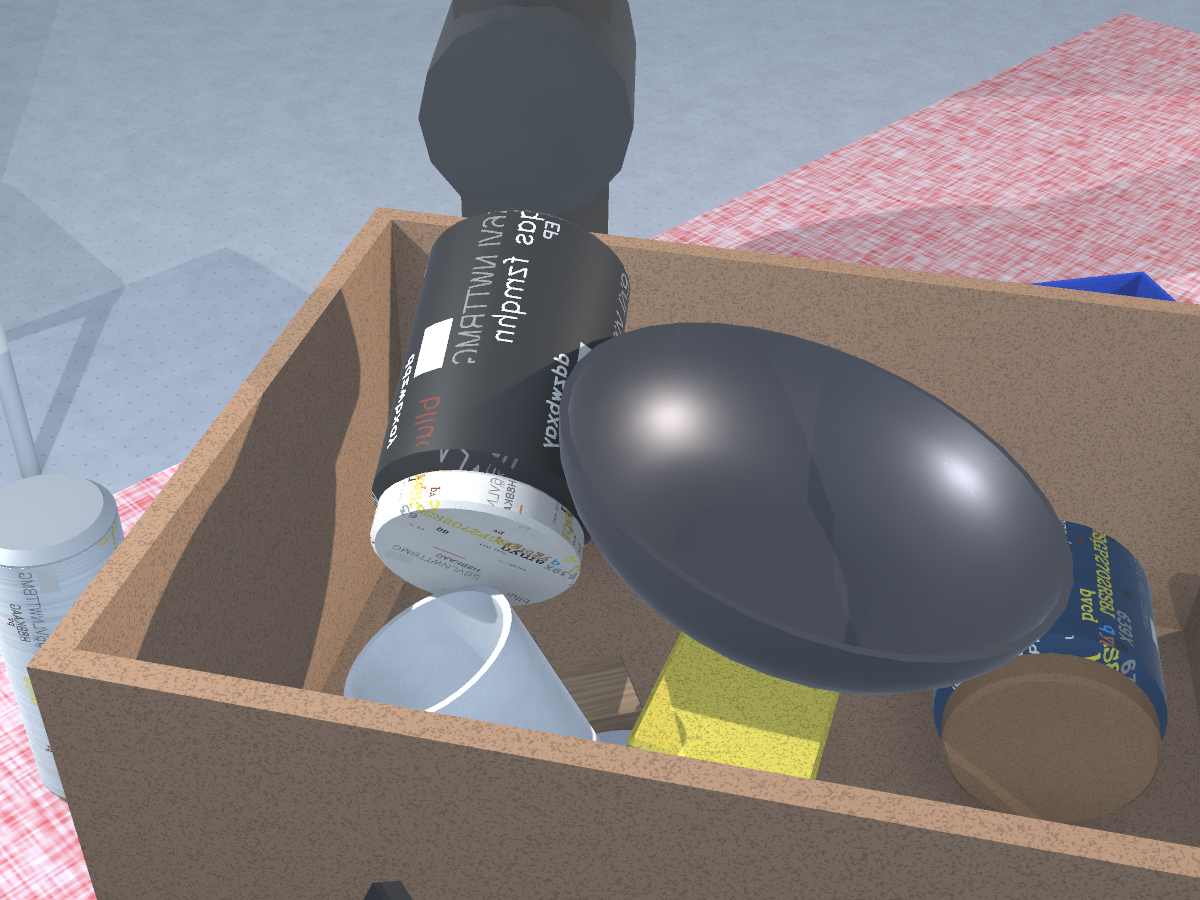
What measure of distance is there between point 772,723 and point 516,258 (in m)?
0.199

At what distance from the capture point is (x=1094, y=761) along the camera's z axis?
54.8 centimetres

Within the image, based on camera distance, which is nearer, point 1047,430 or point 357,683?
point 357,683

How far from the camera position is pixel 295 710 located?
1.300ft

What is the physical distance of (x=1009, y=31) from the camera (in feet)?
12.129

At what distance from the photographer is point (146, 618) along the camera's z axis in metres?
0.456

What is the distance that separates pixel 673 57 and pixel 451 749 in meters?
3.292

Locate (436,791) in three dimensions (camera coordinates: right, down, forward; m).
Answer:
(-0.046, 0.096, 0.401)

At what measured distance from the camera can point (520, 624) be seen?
49.7 centimetres

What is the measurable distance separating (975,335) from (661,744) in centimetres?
22.7

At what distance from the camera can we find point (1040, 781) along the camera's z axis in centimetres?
56.0

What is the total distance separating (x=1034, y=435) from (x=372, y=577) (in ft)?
1.025

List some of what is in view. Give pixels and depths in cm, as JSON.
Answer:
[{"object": "jar", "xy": [493, 407], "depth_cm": 48.8}]

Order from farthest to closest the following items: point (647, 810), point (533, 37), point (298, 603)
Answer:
point (533, 37) > point (298, 603) > point (647, 810)

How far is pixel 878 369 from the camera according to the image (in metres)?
0.552

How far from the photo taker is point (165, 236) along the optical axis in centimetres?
270.4

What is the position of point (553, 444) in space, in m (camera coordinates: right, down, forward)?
(-0.016, -0.002, 0.489)
